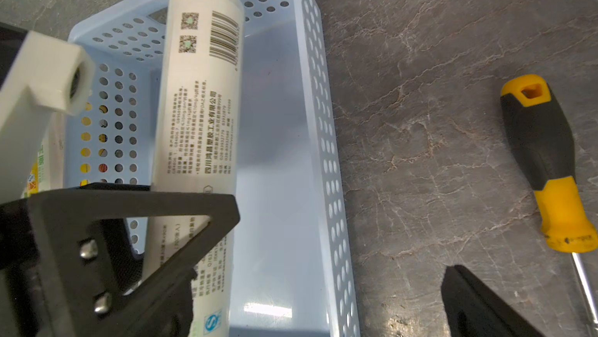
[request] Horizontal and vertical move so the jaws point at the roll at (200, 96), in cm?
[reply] left by 6.9 cm; up by 4.1 cm
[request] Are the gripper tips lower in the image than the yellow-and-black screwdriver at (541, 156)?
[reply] yes
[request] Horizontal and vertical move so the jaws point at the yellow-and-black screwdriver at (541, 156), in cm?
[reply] right by 14.3 cm; up by 0.6 cm
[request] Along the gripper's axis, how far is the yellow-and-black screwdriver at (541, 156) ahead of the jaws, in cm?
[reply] about 8.2 cm
